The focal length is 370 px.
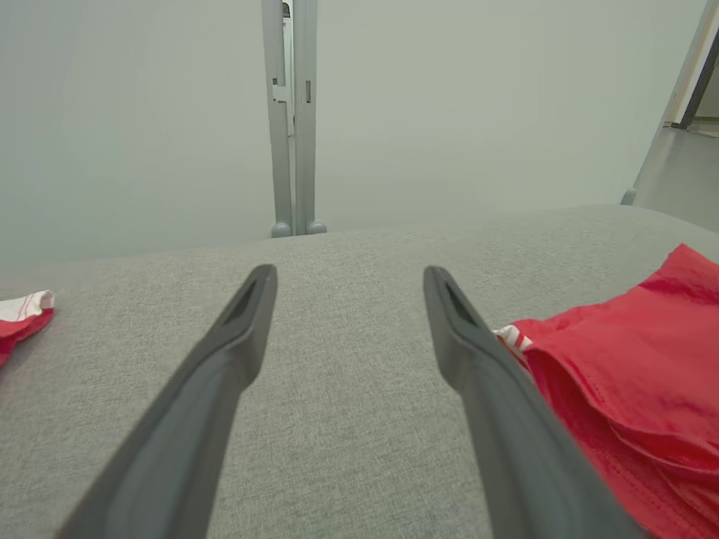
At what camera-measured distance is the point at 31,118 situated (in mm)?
493

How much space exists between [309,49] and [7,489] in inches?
24.76

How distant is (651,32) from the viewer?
796mm

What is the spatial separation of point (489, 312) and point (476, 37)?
1.956 ft

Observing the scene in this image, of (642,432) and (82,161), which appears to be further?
(82,161)

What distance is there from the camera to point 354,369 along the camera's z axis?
0.239 m

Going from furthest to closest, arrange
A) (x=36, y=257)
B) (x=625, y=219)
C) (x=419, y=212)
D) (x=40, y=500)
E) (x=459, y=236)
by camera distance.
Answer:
(x=419, y=212)
(x=36, y=257)
(x=625, y=219)
(x=459, y=236)
(x=40, y=500)

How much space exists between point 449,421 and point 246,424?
0.114 metres

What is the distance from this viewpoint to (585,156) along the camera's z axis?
91.4cm

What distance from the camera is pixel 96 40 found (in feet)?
1.566

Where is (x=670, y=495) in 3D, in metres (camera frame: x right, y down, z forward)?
(0.149, 0.108, 0.178)

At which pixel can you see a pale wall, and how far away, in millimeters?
(69,111), 507 millimeters

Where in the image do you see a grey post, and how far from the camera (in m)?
(291, 111), 0.623 m

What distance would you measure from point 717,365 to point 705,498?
0.305ft

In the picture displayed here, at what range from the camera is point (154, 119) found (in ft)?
1.823

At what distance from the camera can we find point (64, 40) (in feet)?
1.521

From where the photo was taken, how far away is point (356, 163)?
27.81 inches

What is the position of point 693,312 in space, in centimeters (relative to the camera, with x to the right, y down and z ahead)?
(24.1, 3.1, 27.1)

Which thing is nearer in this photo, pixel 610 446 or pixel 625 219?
pixel 610 446
